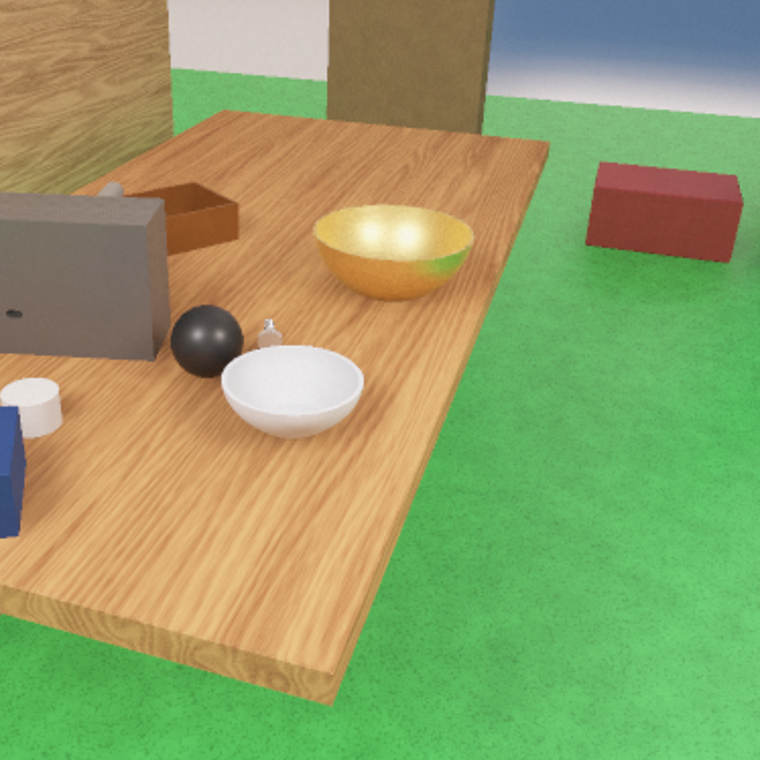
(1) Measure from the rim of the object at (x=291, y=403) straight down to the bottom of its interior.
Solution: 4.0 cm
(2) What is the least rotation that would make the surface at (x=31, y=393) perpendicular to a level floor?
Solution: 89°
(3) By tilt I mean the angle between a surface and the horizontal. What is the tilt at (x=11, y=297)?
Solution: 90°
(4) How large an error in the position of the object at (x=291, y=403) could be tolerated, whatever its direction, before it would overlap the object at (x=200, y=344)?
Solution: 2.2 cm
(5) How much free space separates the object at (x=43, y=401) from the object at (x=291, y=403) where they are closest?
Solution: 13.6 cm
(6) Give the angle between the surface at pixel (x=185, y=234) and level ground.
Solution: 90°
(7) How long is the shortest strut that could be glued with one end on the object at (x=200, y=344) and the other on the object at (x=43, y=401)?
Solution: 10.9 cm
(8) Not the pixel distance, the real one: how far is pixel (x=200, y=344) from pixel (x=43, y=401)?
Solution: 14.3 cm
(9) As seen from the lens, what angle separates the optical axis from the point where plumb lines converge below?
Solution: 61°
